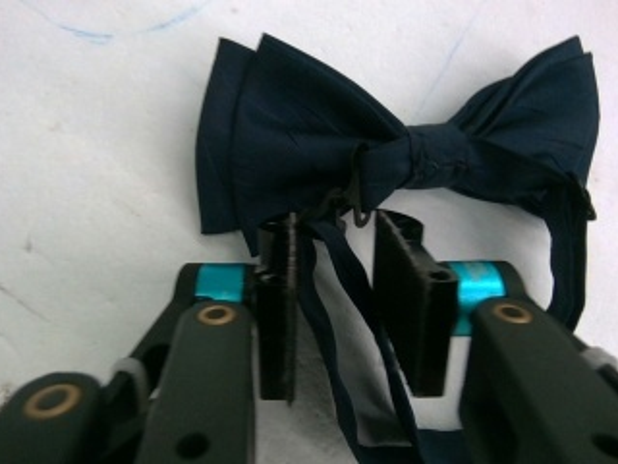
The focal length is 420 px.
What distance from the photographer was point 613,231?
140 mm

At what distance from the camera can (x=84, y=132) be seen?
0.360 ft

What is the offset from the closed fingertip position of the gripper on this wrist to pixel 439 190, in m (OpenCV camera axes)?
(0.035, -0.019, 0.016)

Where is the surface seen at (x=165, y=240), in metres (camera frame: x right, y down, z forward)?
(-0.038, 0.002, 0.109)

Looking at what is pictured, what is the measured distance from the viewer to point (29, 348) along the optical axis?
0.098 meters

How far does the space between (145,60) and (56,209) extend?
48 millimetres

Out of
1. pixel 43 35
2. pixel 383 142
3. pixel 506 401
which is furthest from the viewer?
pixel 43 35

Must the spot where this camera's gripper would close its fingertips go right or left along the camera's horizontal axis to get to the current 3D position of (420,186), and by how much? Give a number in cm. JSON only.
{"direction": "right", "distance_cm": 2.2}

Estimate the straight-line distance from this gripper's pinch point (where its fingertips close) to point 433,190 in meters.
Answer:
0.041

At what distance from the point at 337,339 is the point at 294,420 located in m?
0.023

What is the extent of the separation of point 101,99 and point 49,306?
56 mm

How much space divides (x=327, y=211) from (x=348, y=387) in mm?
51

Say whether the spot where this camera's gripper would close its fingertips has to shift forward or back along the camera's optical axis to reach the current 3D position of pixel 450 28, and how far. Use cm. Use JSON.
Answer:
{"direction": "forward", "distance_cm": 2.8}

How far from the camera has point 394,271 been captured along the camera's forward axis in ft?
0.270

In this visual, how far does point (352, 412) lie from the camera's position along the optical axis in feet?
0.357

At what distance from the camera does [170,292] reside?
107mm

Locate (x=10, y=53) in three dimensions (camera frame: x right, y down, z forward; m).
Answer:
(-0.081, -0.048, 0.109)

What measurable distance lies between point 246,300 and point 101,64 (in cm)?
8.5

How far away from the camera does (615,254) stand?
138mm

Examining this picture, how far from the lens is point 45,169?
10.6 centimetres

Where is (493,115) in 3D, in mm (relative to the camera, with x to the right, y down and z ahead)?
(47, -30, 109)

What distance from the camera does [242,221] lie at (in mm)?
96

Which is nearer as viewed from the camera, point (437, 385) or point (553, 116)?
point (437, 385)

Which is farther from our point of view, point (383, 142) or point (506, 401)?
point (383, 142)

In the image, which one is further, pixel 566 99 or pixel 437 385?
pixel 566 99

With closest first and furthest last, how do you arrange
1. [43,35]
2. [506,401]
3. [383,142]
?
[506,401]
[383,142]
[43,35]
